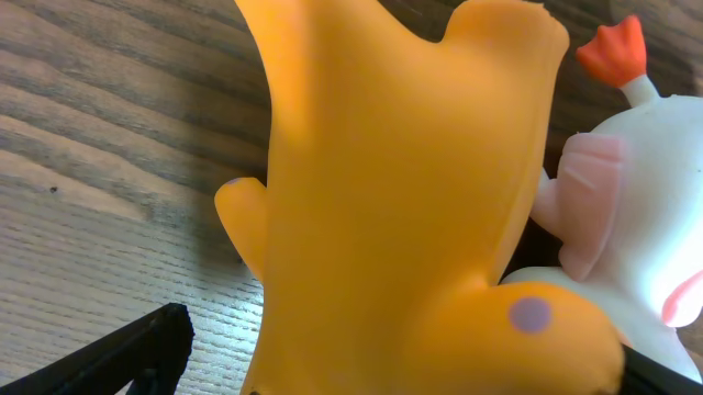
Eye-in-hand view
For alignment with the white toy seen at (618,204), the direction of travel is right.
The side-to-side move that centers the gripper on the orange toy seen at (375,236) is 0.2 inches to the right.
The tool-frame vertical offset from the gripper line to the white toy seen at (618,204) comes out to 1.3 inches up.
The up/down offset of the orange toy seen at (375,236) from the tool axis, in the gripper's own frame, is 1.3 inches up.
